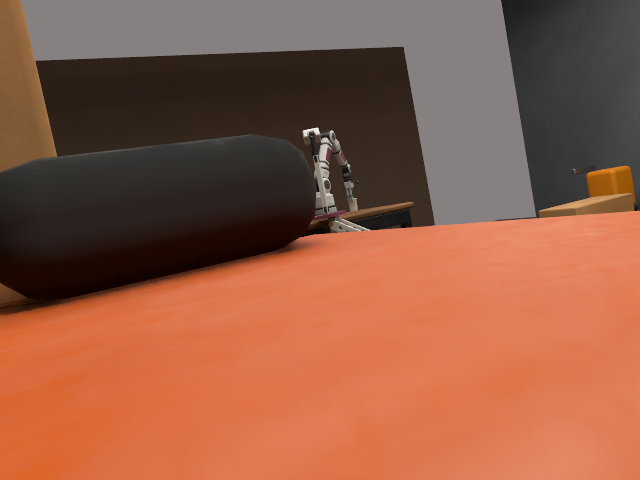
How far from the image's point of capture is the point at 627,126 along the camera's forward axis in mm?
6819

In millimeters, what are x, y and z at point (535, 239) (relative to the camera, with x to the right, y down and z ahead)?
(160, 0, 360)

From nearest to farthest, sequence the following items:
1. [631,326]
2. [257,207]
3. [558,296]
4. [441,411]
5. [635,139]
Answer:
[441,411] → [631,326] → [558,296] → [257,207] → [635,139]

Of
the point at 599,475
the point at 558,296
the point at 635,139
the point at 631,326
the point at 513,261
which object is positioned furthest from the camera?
the point at 635,139

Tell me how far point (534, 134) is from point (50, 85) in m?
8.154

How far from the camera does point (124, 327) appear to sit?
1.061 feet

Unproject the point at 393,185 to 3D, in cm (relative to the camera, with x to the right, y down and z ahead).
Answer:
(166.9, -123.7, 1102.6)

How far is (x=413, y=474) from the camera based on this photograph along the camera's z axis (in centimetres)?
11.5

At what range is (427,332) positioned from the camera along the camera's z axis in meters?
0.183

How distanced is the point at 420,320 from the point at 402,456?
0.086m

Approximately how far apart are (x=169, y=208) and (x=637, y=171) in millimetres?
7819

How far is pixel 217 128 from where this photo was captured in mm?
9310

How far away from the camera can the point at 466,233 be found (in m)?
0.485

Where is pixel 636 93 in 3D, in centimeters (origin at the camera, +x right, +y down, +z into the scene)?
(431.8, -199.9, 662.6)

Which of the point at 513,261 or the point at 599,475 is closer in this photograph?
the point at 599,475

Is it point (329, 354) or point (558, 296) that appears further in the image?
point (558, 296)

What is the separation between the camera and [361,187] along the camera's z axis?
34.981 ft

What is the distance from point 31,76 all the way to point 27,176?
15.58 inches

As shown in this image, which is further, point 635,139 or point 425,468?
point 635,139

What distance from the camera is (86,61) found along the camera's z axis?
8.352 meters

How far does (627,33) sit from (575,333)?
8098 millimetres

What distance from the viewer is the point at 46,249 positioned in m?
0.547

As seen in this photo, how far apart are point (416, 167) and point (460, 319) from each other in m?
11.465
